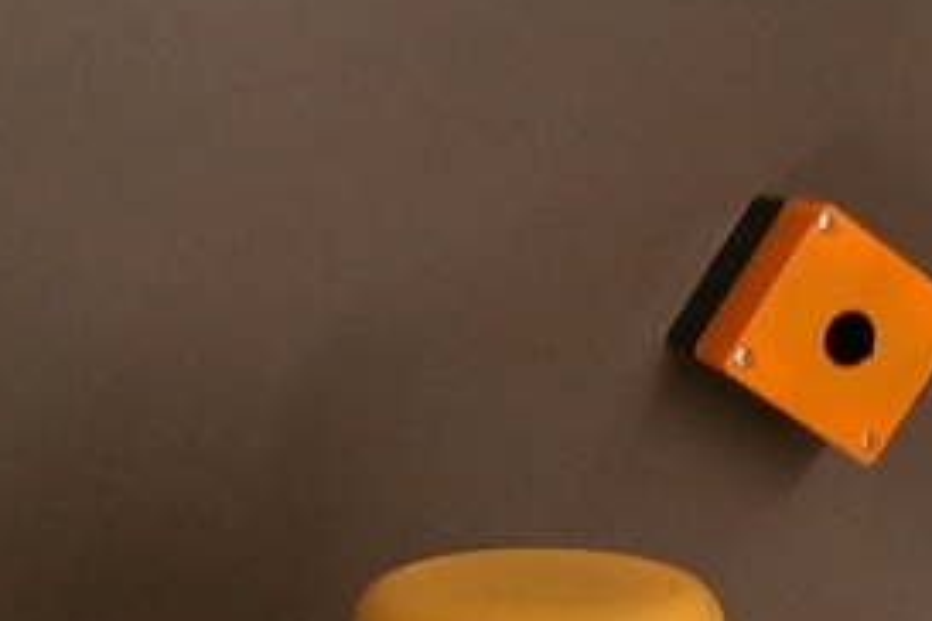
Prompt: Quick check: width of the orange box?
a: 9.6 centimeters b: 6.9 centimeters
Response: a

